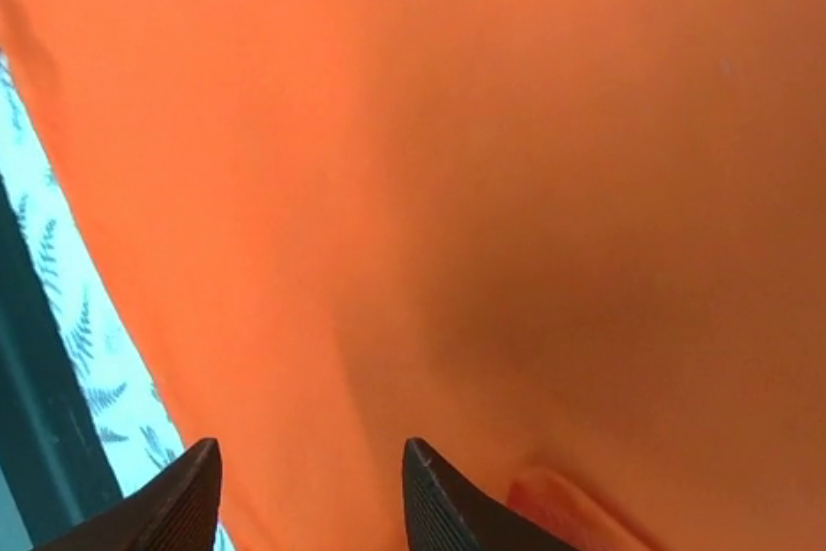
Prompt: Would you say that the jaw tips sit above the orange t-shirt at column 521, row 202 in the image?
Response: Nope.

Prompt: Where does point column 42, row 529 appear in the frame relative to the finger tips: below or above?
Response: Below.

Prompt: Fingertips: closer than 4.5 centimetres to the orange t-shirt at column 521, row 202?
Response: Nope.

